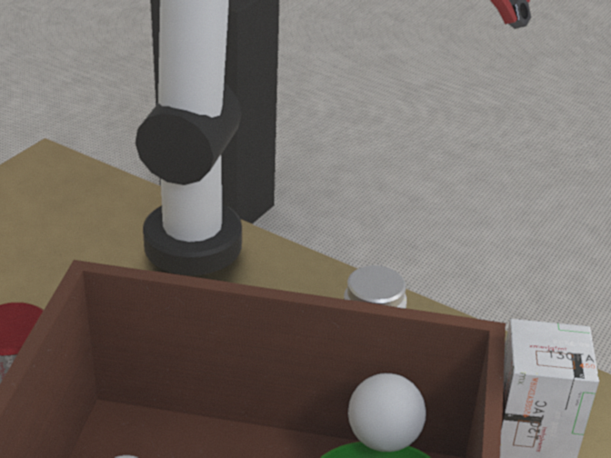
What's the z-distance of point (235, 248) from the camera?
=> 48.9 inches
Give me the range from the camera to point (170, 267).
=> 48.2 inches
Range to the ball at (386, 413)?
=> 34.4 inches
Can you measure the nut at (520, 14) to the ball at (386, 413)?
=> 15.7 inches
Which object, point (35, 338) or point (157, 159), has more distance to the camera?
=> point (157, 159)
Check whether the nut at (520, 14) lies at a greater depth than point (434, 195).
=> no
What depth would a depth sensor at the camera report for point (394, 363)?
=> 37.9 inches
